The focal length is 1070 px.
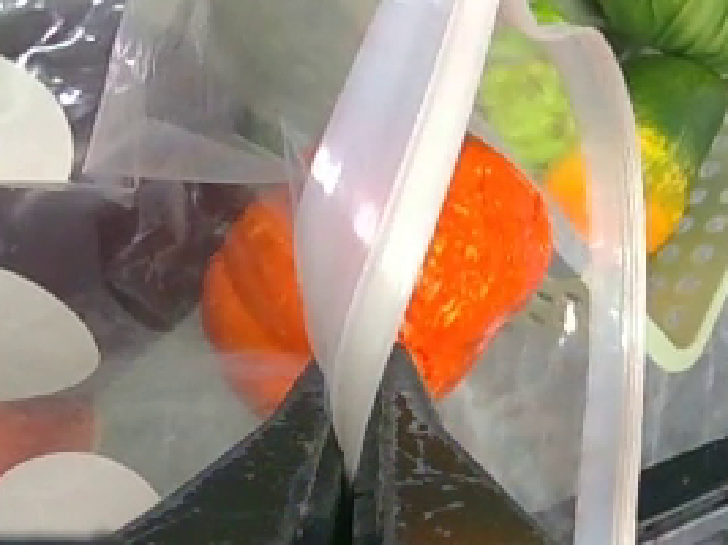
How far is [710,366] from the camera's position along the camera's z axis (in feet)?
1.679

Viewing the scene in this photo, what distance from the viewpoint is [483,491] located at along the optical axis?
3.64 inches

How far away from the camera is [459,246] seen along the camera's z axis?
0.199 m

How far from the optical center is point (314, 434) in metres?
0.111

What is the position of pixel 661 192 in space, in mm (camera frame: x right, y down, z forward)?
(108, -29, 381)

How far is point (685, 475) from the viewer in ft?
1.680

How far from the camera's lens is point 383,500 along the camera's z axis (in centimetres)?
9.0

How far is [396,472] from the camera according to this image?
0.097 metres

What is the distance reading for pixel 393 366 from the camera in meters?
0.133

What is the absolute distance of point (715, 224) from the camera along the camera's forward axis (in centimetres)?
40.2

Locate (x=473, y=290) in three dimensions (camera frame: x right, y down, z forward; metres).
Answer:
(0.021, 0.003, 0.201)
